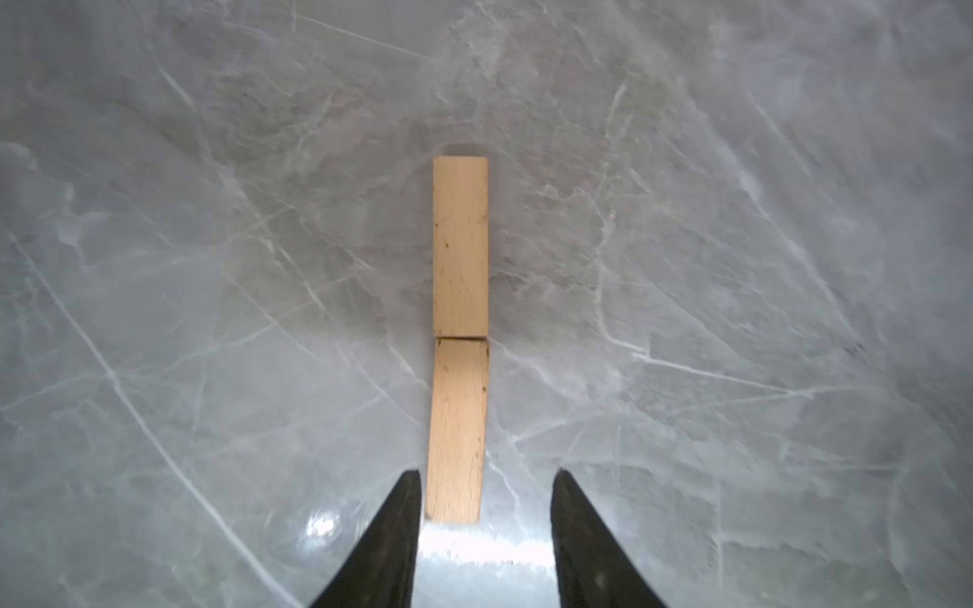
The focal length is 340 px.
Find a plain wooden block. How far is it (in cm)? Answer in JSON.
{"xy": [461, 216], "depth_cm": 15.1}
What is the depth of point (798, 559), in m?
0.175
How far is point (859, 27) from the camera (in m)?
0.179
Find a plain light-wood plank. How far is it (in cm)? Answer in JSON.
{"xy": [461, 372], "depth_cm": 15.0}
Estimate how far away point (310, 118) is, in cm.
16.2
